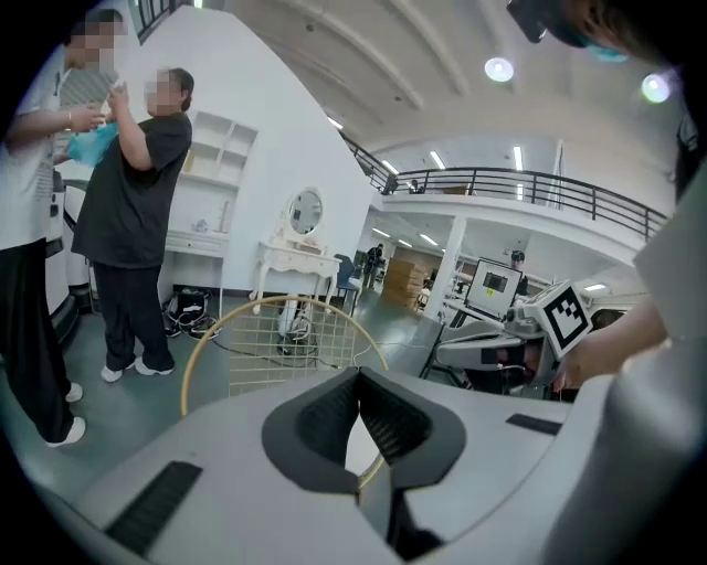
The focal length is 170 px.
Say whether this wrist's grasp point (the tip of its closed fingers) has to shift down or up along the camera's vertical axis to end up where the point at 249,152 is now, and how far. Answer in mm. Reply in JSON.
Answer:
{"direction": "up", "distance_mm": 1428}

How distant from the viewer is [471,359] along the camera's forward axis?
18.0cm

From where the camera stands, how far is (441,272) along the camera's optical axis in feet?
10.511

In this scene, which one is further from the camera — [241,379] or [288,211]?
[288,211]

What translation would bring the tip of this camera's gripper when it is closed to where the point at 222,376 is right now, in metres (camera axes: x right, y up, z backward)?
(-0.831, -0.517, -0.676)

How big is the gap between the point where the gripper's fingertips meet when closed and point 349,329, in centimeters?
194.6

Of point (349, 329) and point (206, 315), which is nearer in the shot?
point (206, 315)

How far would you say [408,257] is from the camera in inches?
289.93

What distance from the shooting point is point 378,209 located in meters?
4.445

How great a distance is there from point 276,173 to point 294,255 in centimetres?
102.2

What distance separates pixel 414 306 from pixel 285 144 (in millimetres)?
4292

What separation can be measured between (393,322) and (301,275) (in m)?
1.666

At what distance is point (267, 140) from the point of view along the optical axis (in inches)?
55.64

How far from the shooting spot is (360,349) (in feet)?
5.407

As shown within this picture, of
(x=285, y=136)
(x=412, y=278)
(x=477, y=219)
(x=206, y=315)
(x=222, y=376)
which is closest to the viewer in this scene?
(x=222, y=376)

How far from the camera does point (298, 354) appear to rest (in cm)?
127.1

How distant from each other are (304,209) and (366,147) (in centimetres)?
557.7

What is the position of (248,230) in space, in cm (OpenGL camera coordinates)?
(-124.3, 62.6, -167.0)

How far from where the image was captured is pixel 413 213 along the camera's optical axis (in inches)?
153.57

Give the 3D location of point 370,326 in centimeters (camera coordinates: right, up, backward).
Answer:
(19.9, -58.7, -229.3)

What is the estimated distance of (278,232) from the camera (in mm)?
1874

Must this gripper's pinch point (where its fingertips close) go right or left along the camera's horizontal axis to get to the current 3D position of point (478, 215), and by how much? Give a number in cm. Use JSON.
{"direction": "right", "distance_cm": 241.2}

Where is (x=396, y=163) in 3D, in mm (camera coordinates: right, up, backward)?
(1781, 5445, -6454)

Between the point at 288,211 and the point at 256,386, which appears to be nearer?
the point at 256,386

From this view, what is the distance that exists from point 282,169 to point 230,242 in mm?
1044

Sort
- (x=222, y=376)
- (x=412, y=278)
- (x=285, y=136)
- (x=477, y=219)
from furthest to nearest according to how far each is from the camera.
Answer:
(x=412, y=278)
(x=477, y=219)
(x=285, y=136)
(x=222, y=376)

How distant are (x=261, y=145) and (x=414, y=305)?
4.442 meters
